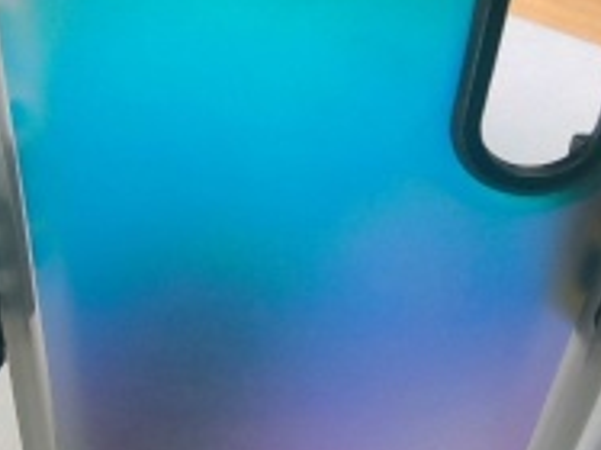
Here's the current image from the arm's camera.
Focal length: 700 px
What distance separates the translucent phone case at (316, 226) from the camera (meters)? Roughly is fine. 0.08 m.
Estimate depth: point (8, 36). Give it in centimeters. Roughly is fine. 7 cm.
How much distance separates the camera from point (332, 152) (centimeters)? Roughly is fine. 8 cm.
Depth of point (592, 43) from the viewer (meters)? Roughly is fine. 0.38 m.
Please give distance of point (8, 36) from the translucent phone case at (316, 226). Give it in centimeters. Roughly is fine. 4 cm.
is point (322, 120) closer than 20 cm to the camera Yes.
